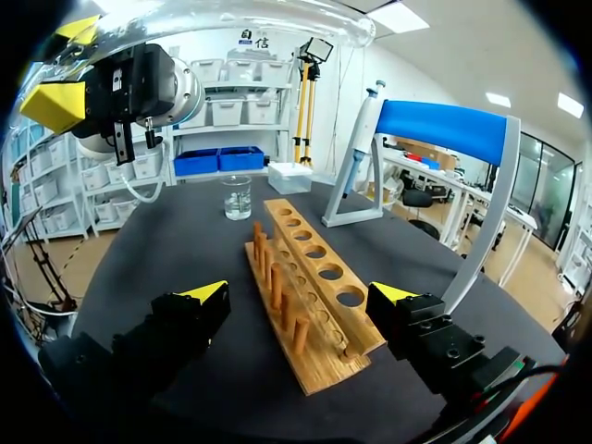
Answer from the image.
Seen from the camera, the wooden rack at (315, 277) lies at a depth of 15 cm.
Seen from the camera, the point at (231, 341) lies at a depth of 16 cm.
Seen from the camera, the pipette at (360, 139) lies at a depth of 30 cm.
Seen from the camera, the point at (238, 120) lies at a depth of 149 cm.
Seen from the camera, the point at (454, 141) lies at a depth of 18 cm.
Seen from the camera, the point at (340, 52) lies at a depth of 197 cm.
